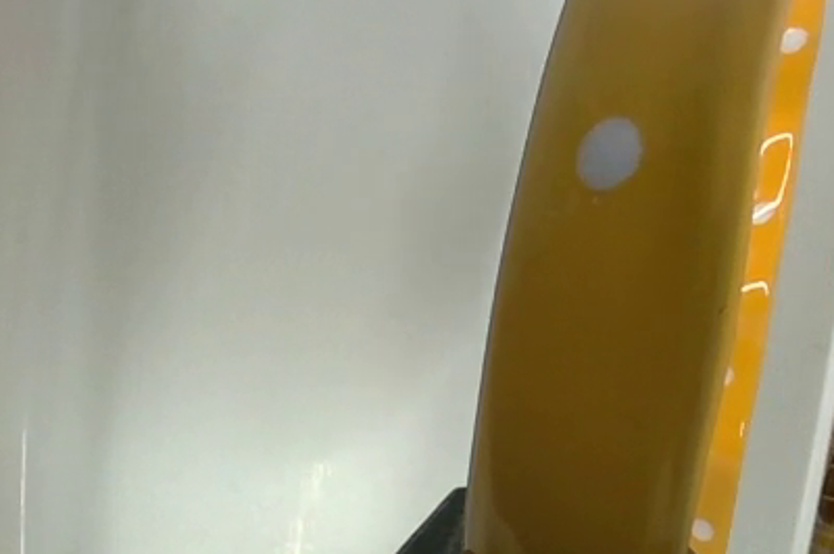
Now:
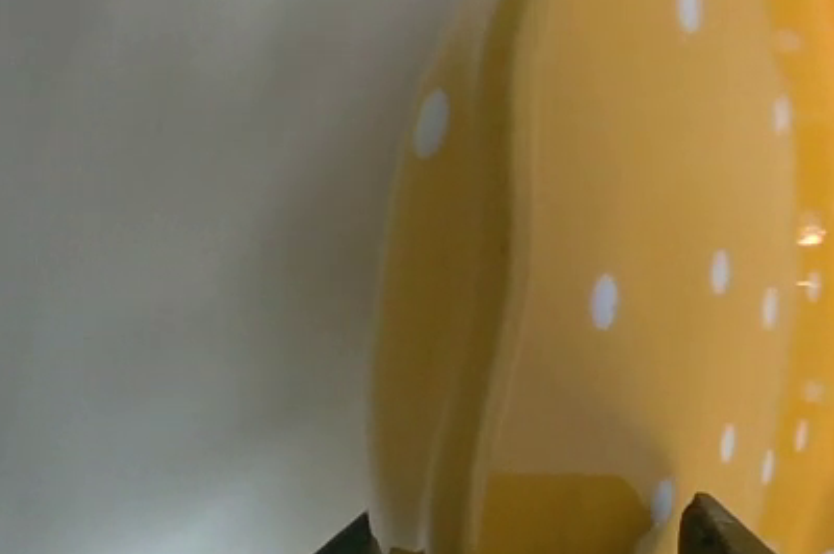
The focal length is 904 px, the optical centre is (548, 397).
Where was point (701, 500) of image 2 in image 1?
moved
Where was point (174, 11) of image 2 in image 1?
[174, 11]
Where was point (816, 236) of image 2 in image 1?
hidden
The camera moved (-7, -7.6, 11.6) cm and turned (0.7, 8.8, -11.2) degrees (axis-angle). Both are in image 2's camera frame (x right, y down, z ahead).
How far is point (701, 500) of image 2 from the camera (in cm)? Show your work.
In image 1: it moved, so can't triangulate
Depth by eye ≈ 13.8 cm
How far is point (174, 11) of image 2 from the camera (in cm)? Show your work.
In image 1: (174, 11)
Lens distortion: small
Without the rotation = (174, 11) rotated by (-0.7, -8.8, 11.2) degrees = (93, -87)
Shift in y = -87 - 11 = -98 px
Pixels from centre = -87 - 397 = -484 px
Depth = (focal length · move down - pixels from centre · move ahead) / shift = (904 · (-7.6) - (-484) · 11.6) / (-98) = (-6870.4 - (-5614.4)) / (-98) = -1256 / (-98) = 12.8 cm
